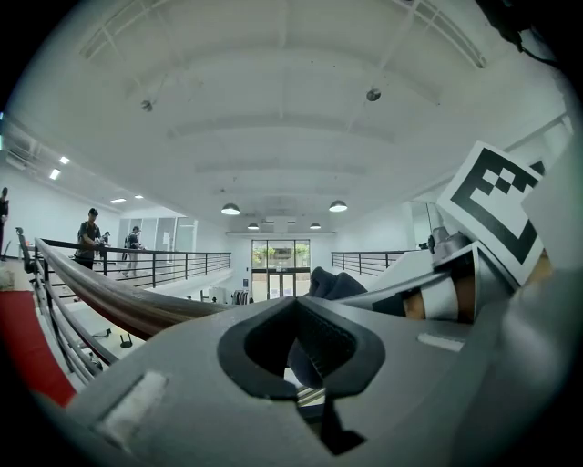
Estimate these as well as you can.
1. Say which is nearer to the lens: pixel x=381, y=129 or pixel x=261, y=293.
pixel x=381, y=129
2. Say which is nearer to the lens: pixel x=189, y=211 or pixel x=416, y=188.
pixel x=416, y=188
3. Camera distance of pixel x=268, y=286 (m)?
approximately 7.15m
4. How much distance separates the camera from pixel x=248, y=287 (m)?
approximately 6.79m
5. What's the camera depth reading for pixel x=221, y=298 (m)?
approximately 6.28m
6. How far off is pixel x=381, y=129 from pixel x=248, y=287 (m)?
approximately 8.09m
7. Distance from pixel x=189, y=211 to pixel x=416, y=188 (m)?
approximately 5.88m
